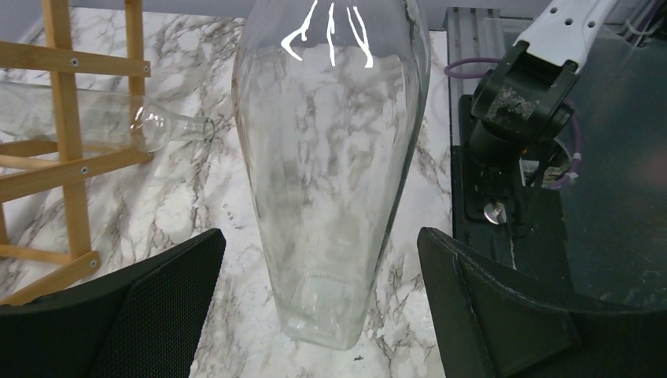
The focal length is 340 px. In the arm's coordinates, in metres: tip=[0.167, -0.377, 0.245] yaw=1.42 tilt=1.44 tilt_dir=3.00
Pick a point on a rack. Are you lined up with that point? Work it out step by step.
Rack: pixel (45, 175)
Where the gripper would land, going straight down: (335, 335)
Gap right in the image ≈ -0.257 m
Gap up in the image ≈ 0.113 m
Image right, in the arm's axes = (cos(yaw), sin(yaw)) = (cos(1.42), sin(1.42)) = (0.150, 0.989)
Image up, in the arm's axes = (-sin(yaw), cos(yaw)) = (-0.989, 0.150)
Move = gap right · image right + gap up · image up = -0.257 · (0.150, 0.989) + 0.113 · (-0.989, 0.150) = (-0.150, -0.237) m
Target = tip + move = (0.167, -0.377) + (-0.150, -0.237) = (0.017, -0.614) m
Length of the move = √((-0.150)² + (-0.237)²) = 0.280 m
Lined up (within 0.02 m)? 0.280 ≥ 0.02, so no
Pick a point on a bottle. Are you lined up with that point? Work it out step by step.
Bottle: pixel (112, 126)
Where the gripper would land, going straight down: (335, 335)
Gap right in the image ≈ -0.258 m
Gap up in the image ≈ 0.215 m
Image right, in the arm's axes = (cos(yaw), sin(yaw)) = (cos(1.42), sin(1.42)) = (0.150, 0.989)
Image up, in the arm's axes = (-sin(yaw), cos(yaw)) = (-0.989, 0.150)
Move = gap right · image right + gap up · image up = -0.258 · (0.150, 0.989) + 0.215 · (-0.989, 0.150) = (-0.251, -0.223) m
Target = tip + move = (0.167, -0.377) + (-0.251, -0.223) = (-0.084, -0.600) m
Length of the move = √((-0.251)² + (-0.223)²) = 0.336 m
Lined up (within 0.02 m)? 0.336 ≥ 0.02, so no
